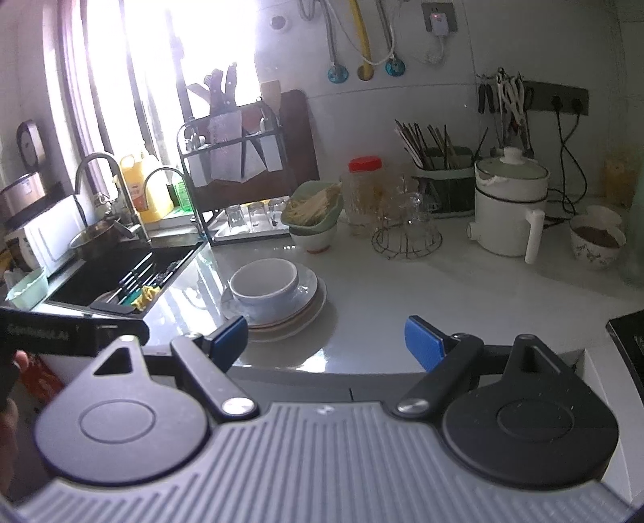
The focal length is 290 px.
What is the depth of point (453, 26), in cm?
57.6
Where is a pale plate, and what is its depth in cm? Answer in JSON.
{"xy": [287, 329], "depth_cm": 44.6}
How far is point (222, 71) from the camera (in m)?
0.60
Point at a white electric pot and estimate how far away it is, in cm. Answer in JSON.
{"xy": [510, 184], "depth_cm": 47.7}
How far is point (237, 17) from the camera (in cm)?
66.6
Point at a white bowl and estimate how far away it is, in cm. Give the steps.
Position in the image: (314, 244)
Edge pixels: (294, 242), (334, 237)
Apparent span = √((334 − 294)² + (242 − 237)²) = 40 px
Physical span ≈ 9.5 cm
Distance = focal length × physical span / apparent span = 290 × 9.5 / 40 = 68.9 cm
